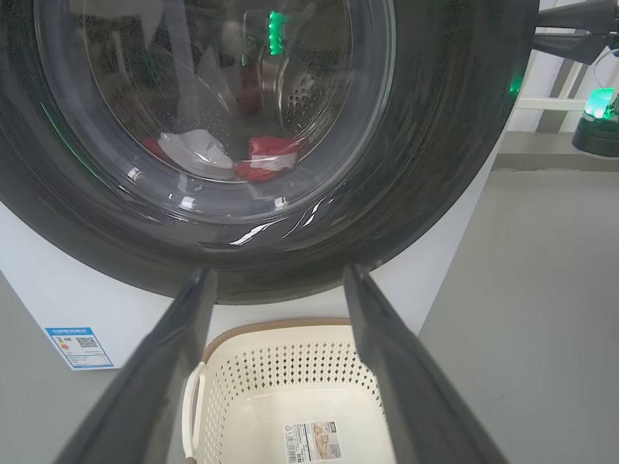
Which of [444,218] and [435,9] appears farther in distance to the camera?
[444,218]

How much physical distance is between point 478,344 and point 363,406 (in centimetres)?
26.4

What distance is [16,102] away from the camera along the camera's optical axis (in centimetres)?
24.3

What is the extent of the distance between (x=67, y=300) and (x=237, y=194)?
0.27 m

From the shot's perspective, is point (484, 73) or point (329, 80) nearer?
point (484, 73)

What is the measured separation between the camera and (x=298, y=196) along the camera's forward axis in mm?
370

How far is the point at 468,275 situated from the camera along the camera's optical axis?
0.78 m

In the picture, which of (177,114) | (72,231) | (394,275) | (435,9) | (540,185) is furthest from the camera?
(540,185)

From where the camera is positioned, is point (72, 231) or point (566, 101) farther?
point (566, 101)

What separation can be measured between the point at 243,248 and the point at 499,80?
0.28m

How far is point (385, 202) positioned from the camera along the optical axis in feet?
1.08

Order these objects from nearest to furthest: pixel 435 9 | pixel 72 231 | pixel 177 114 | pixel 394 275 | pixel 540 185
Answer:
pixel 435 9, pixel 72 231, pixel 177 114, pixel 394 275, pixel 540 185

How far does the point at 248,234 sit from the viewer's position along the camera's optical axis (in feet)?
1.16

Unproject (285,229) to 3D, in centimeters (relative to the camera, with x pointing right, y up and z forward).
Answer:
(-2.6, 0.3, 35.2)

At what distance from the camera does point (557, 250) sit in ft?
2.85

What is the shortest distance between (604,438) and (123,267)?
724mm

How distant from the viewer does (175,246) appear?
337mm

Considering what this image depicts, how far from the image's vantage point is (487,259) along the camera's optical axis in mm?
825

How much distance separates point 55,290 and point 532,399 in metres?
0.74

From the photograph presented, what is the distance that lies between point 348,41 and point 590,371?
0.69 m

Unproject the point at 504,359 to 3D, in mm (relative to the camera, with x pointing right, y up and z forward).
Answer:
(348, -229, 603)

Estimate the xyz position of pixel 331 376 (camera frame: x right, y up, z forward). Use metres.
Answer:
(0.036, -0.239, 0.536)

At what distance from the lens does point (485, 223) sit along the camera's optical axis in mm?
955
